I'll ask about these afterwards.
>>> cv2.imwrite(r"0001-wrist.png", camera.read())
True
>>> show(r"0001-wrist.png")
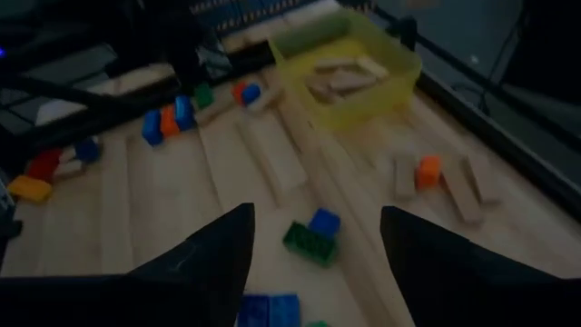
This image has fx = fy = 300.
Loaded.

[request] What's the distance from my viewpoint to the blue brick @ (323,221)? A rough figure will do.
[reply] 15 inches
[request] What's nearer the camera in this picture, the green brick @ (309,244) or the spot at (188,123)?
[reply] The green brick @ (309,244)
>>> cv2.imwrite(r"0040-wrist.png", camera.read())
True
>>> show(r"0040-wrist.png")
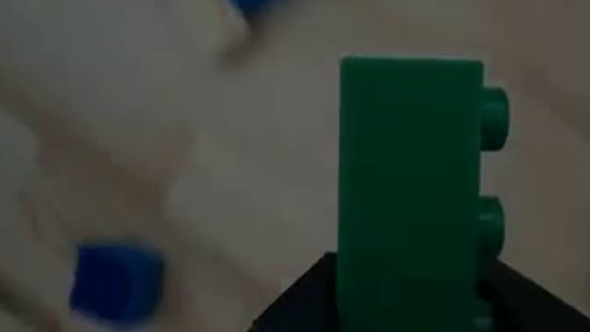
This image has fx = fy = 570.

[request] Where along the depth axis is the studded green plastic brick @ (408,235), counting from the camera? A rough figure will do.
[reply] 3 inches
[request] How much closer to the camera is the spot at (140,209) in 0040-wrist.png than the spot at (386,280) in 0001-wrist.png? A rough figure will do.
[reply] 2 inches
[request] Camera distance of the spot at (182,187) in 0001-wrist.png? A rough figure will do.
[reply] 19 inches
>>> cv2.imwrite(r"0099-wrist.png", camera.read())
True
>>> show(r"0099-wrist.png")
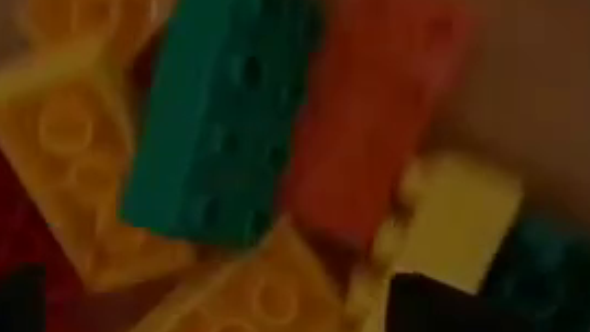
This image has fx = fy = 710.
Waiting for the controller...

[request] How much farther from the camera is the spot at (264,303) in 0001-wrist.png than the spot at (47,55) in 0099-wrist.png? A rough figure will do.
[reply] 6 inches
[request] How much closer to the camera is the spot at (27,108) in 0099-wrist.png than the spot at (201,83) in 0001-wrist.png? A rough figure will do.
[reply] 17 inches
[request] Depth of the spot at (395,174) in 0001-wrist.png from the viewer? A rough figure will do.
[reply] 16 inches
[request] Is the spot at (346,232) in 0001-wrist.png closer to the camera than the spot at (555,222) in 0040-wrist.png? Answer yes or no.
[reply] No
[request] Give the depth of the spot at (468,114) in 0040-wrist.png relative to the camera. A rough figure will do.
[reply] 3 inches
